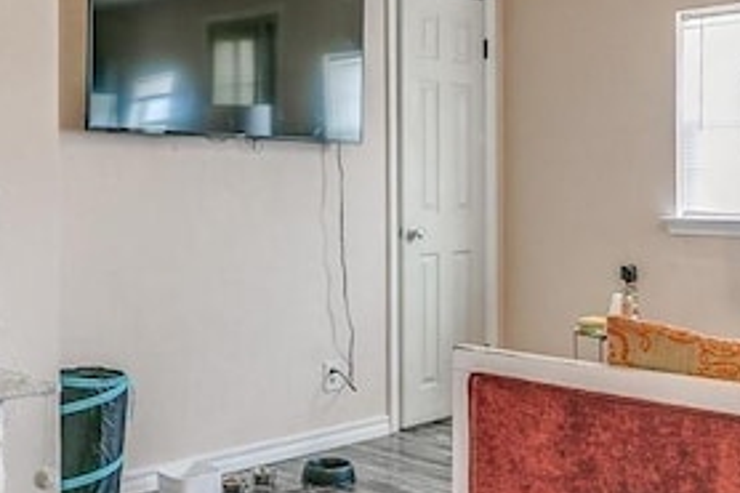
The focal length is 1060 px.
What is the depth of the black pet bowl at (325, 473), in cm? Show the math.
Edges: (301, 474), (356, 476)
Actual size ≈ 22.0 cm
Size in pixels = sqrt((356 - 301)^2 + (476 - 474)^2) = 55 px
Depth = focal length * actual size / size in pixels = 1060 * 22.0 / 55 = 424.0 cm
